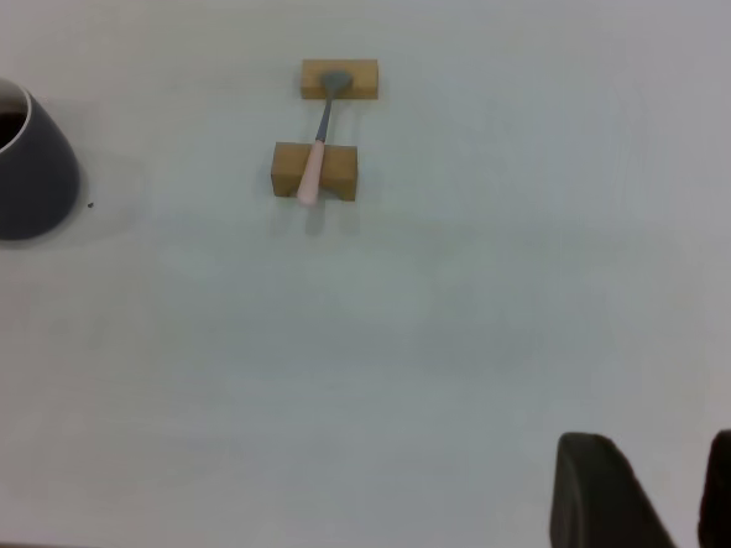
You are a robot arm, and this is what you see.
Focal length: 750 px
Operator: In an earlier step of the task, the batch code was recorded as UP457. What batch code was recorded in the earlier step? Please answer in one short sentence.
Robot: The recorded batch code was UP457.
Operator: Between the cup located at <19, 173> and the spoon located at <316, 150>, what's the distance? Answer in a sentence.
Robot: The distance is about 0.207 meters.
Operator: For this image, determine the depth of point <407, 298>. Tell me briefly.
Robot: 0.534 meters.
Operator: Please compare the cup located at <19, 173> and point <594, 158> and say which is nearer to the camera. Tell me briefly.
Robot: the cup located at <19, 173>
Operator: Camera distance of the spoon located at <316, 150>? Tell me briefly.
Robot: Around 0.573 meters.
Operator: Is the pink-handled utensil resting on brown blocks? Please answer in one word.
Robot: Yes
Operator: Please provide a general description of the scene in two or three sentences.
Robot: A utensil with a pink handle and a grey head rests across two brown blocks on a pale tabletop. A dark, cup-like container is partly visible at the left edge. Black gripper fingers appear in the lower right corner.
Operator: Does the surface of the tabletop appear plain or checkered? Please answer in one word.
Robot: Plain
